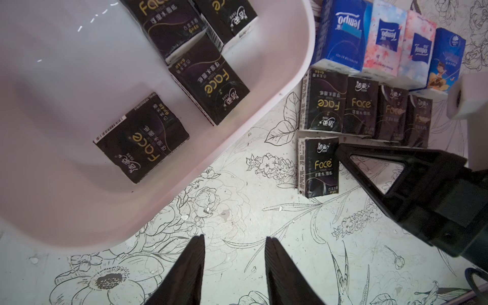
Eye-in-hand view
Prompt: If someone looks at a mirrored copy of this photo, which side, left or right, should they search for the box at (324, 87)?
Response: left

Prompt: Which side should I shove the black packet at (148, 132) from, left or right, so it slides out of the frame across the closer side edge?
Response: right

